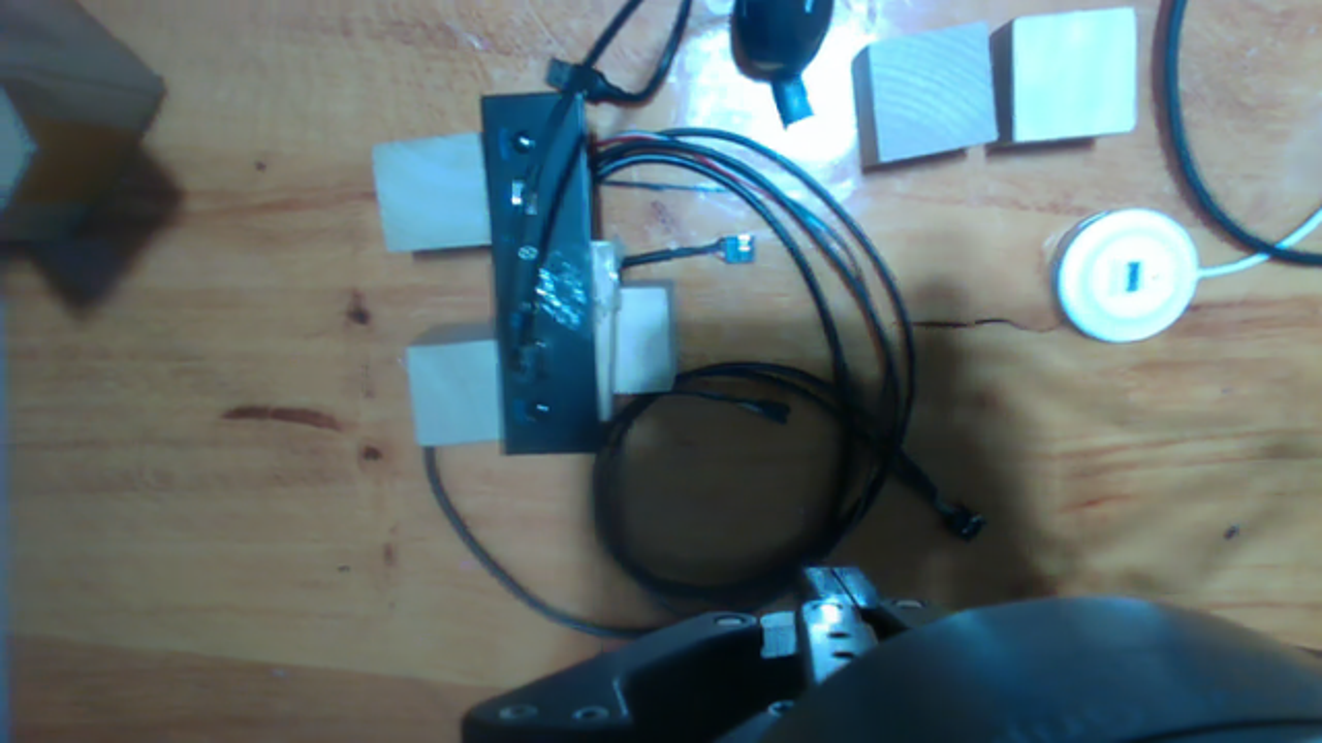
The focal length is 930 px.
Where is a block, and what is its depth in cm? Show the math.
Location: (924, 100)
Edge pixels: (858, 106), (993, 82)
Span in the image = sqrt((993 - 858)^2 + (106 - 82)^2) = 137 px
Real span: about 5.5 cm
Distance = focal length * real span / span in the image = 930 * 5.5 / 137 = 37.3 cm
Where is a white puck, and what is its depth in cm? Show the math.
Location: (1126, 277)
Edge pixels: (1058, 275), (1199, 275)
Span in the image = 1199 - 1058 = 141 px
Real span: about 6.1 cm
Distance = focal length * real span / span in the image = 930 * 6.1 / 141 = 40.2 cm
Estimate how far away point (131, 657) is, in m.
0.514
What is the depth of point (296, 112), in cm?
45.7
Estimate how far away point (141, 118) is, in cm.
45.3
